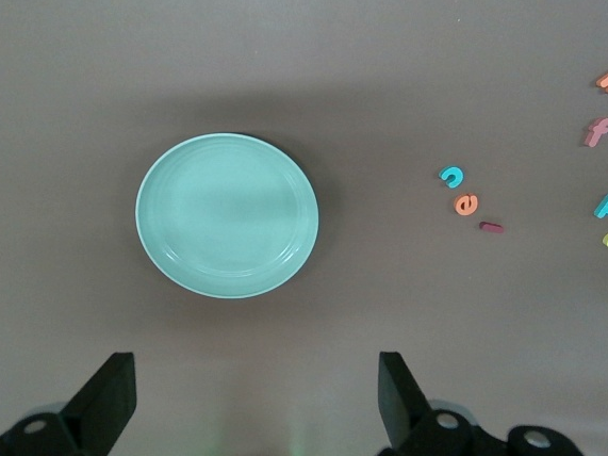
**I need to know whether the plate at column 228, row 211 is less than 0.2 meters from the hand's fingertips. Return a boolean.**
False

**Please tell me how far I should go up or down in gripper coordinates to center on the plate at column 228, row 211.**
0.028 meters up

